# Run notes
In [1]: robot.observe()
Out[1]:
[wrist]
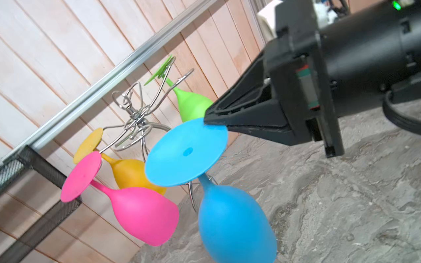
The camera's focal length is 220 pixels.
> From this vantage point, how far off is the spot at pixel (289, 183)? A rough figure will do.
around 515 mm
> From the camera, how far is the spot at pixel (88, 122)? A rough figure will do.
around 571 mm
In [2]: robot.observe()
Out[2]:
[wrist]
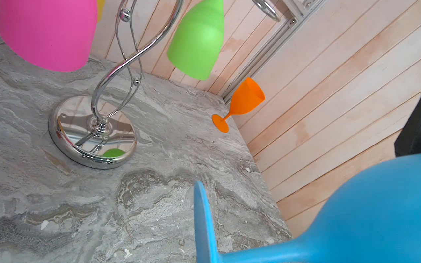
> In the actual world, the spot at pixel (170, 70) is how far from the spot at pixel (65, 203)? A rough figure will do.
around 510 mm
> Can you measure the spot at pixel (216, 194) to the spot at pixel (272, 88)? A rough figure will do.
around 469 mm
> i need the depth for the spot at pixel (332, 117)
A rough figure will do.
around 700 mm
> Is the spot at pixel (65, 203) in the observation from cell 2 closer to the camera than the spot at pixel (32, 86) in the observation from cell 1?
yes
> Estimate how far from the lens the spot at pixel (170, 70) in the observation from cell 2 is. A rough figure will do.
around 743 mm
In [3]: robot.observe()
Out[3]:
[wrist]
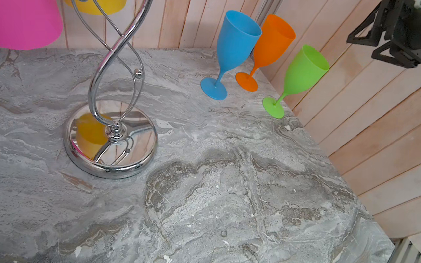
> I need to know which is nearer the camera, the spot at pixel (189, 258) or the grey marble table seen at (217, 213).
the spot at pixel (189, 258)
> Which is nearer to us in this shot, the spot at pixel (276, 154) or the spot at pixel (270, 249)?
the spot at pixel (270, 249)
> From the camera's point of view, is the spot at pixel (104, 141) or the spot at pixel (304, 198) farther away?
the spot at pixel (304, 198)
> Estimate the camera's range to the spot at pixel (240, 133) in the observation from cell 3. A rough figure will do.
around 536 mm
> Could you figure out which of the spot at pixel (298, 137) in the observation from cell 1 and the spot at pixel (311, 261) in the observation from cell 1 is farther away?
the spot at pixel (311, 261) in the observation from cell 1
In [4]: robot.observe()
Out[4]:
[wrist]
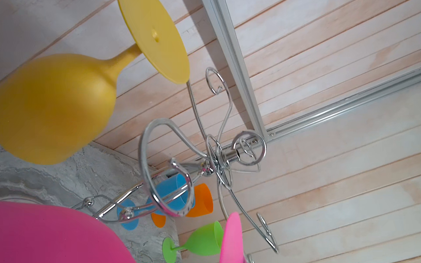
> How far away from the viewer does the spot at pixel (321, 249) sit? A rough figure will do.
around 622 mm
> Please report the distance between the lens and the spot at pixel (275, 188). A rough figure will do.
around 726 mm
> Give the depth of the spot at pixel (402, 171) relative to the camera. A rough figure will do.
around 624 mm
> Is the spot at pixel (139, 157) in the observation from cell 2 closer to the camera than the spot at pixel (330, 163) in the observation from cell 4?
yes
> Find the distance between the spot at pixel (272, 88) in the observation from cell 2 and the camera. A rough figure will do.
around 840 mm
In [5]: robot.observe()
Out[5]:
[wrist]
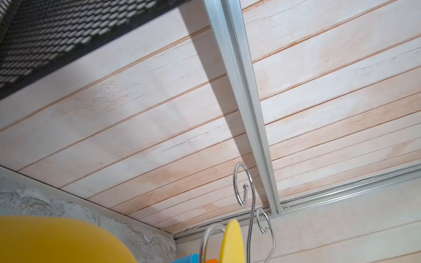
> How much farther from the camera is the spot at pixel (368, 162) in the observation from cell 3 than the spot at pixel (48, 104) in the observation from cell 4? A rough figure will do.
425 mm
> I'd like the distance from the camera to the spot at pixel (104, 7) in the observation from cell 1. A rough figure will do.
around 576 mm
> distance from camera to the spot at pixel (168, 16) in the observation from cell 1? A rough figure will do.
around 657 mm
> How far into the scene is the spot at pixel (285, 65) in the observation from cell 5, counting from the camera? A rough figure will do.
around 332 mm
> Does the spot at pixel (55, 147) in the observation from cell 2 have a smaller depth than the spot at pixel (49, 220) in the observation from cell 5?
no
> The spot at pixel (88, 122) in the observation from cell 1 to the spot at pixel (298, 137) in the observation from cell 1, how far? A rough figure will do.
around 555 mm
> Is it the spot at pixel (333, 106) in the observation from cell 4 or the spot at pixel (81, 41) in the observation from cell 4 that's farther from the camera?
the spot at pixel (333, 106) in the observation from cell 4
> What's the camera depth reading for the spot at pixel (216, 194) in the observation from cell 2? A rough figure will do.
around 549 mm
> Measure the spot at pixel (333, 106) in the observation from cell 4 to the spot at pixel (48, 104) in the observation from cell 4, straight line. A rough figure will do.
around 757 mm
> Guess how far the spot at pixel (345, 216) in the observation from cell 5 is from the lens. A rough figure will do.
around 675 mm
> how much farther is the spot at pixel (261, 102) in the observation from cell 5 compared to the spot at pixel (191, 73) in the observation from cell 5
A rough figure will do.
around 69 mm
